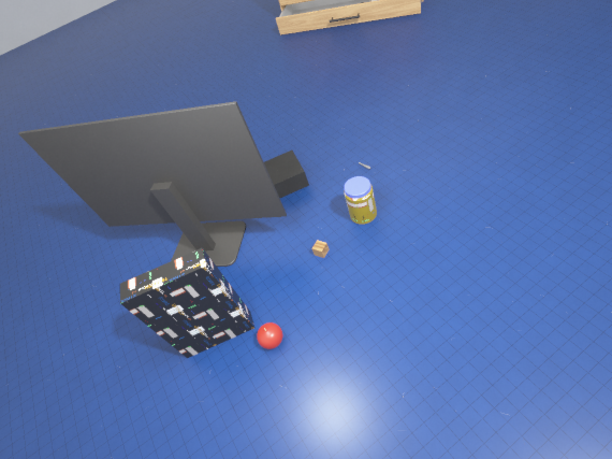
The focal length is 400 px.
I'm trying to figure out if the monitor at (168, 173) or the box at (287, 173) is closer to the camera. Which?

monitor

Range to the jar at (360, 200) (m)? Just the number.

1.085

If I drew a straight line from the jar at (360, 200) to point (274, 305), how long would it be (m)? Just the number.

0.363

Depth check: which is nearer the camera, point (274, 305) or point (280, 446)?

point (280, 446)

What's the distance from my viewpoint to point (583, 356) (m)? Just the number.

0.802

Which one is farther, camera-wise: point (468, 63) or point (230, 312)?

point (468, 63)

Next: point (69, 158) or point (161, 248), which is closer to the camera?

point (69, 158)

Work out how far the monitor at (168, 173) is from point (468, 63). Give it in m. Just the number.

1.202

